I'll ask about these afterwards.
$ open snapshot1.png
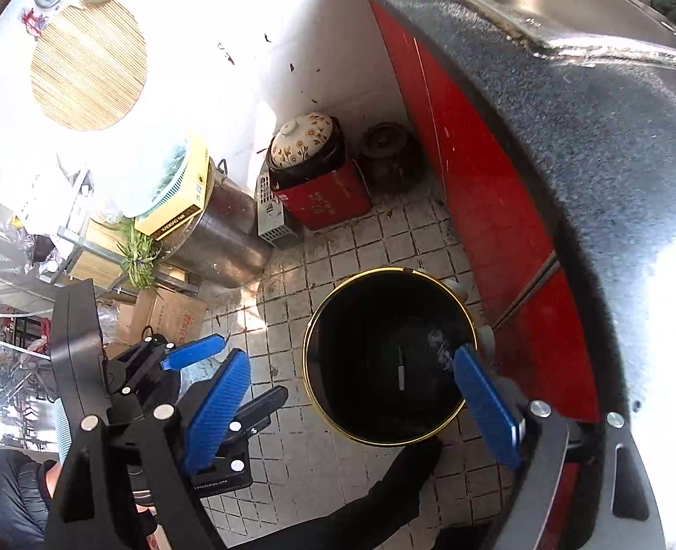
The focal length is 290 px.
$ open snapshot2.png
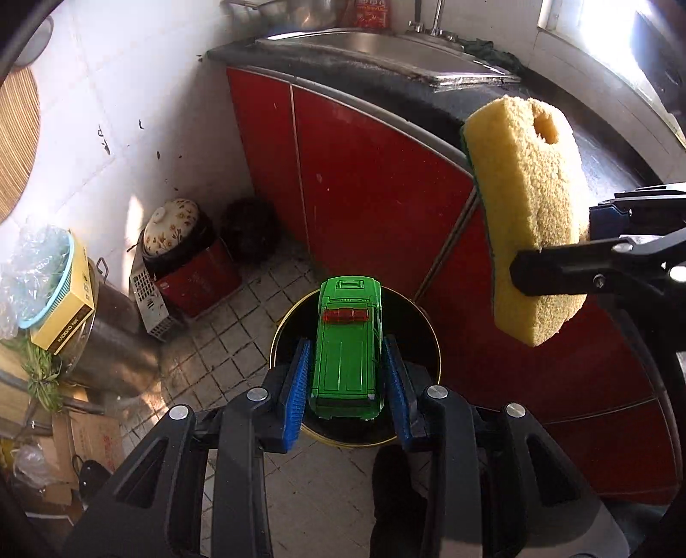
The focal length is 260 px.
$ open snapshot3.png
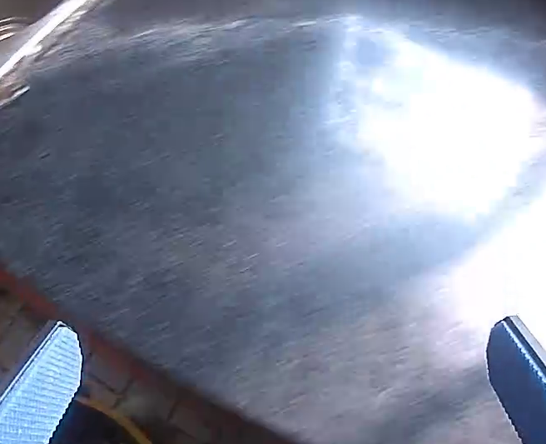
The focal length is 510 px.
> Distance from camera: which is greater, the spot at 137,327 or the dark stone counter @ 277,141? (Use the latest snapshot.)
dark stone counter @ 277,141
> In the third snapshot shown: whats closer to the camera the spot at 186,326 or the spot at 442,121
spot at 186,326
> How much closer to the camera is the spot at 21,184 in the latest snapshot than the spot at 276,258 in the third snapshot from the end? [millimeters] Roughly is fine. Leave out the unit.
845
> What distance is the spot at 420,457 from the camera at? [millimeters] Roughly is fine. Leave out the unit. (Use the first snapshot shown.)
643
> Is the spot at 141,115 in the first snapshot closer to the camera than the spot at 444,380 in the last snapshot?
nope
